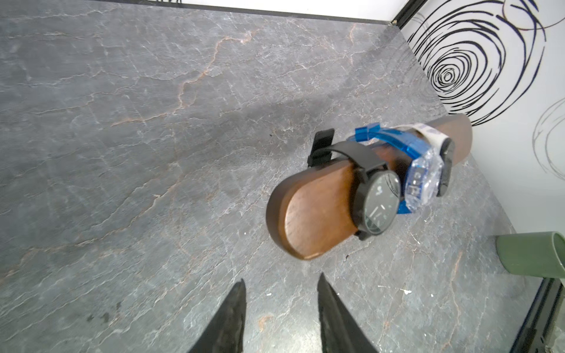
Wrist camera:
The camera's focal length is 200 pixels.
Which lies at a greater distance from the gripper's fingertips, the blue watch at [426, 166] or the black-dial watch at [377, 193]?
the blue watch
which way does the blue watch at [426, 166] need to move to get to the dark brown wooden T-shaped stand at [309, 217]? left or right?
left
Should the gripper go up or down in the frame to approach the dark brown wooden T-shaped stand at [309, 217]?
up
